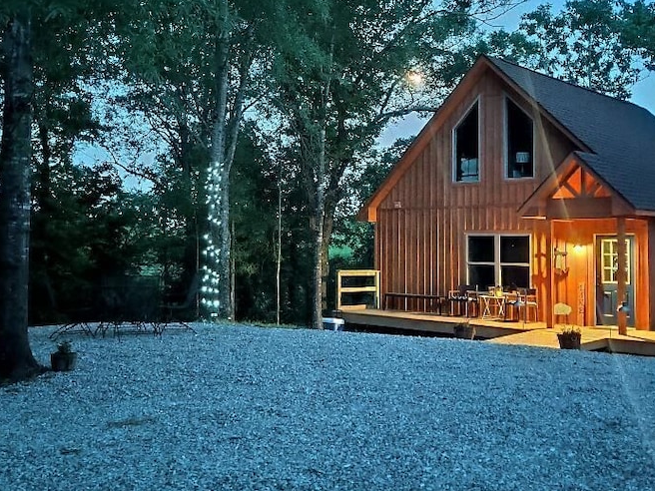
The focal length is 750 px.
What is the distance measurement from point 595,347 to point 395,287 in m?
5.38

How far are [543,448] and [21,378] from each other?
529 centimetres

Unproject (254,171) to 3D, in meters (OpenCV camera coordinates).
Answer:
(-2.38, -2.42, 24.31)

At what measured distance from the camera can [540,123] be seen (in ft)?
50.9

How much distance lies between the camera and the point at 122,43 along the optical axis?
25.8 ft

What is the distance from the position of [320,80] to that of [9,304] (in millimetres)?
15314

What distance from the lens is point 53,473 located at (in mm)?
4832

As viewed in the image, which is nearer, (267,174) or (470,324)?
(470,324)

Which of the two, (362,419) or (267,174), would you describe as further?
(267,174)

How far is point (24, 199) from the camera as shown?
26.1ft

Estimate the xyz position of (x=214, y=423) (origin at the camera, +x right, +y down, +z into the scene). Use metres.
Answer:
(-0.91, 1.42, 6.10)

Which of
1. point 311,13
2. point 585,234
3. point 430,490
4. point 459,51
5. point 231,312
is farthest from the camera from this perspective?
point 459,51

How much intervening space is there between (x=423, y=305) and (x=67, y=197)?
10471 millimetres

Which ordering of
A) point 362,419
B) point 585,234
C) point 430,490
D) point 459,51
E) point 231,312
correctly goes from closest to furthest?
point 430,490, point 362,419, point 585,234, point 231,312, point 459,51

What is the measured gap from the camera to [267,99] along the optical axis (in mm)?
20681

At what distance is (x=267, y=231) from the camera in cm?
2420

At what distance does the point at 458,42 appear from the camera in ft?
75.3

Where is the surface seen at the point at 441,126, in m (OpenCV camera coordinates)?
(2.59, -2.71, 17.01)

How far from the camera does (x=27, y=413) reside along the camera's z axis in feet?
21.3

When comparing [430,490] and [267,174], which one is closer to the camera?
[430,490]

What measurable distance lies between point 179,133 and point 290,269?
601 cm

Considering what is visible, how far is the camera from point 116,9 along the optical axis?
7194 mm

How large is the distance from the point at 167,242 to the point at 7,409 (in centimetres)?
1502
